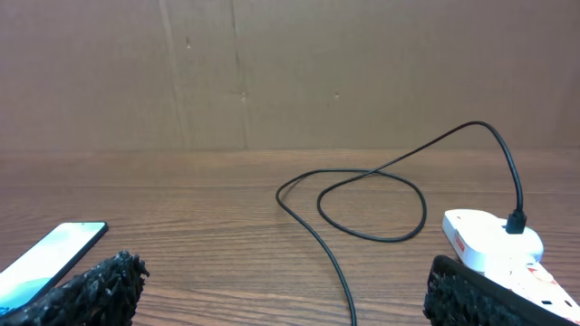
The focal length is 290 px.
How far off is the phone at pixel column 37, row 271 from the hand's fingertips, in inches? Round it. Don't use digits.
sixteen inches
